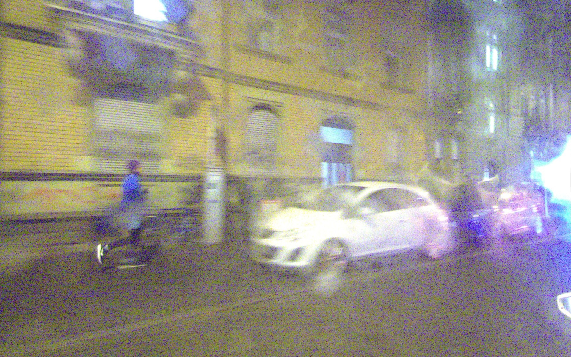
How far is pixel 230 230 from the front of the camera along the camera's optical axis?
7.78m

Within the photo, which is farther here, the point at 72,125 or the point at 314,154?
the point at 314,154

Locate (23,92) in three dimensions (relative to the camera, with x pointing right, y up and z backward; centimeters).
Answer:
(-503, 162, -558)

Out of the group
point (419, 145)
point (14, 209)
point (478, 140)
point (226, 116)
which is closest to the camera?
point (14, 209)

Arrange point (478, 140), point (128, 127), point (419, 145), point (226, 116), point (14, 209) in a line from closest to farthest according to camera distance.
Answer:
point (14, 209) < point (128, 127) < point (226, 116) < point (419, 145) < point (478, 140)

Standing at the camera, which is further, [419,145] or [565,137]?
[565,137]

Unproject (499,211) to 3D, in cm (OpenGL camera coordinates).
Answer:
(526, -75, -728)

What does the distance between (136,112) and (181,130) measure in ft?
3.45

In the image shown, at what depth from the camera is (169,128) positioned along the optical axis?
274 inches

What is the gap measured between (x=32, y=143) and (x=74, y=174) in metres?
0.88

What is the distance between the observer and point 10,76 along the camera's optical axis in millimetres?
5501

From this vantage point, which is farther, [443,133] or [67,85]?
[443,133]

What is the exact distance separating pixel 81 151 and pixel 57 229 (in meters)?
1.56

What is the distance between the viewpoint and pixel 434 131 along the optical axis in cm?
1262

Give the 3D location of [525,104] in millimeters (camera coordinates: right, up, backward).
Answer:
(13873, 4284, -17116)

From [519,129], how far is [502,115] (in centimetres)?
156

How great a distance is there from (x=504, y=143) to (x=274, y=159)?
1387 cm

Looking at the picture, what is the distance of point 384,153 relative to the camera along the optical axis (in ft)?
35.9

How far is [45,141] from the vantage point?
577cm

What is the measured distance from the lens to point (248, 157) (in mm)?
8325

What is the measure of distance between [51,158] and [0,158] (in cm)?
74

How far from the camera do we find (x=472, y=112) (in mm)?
13719

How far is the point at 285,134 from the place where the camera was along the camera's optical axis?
8699mm
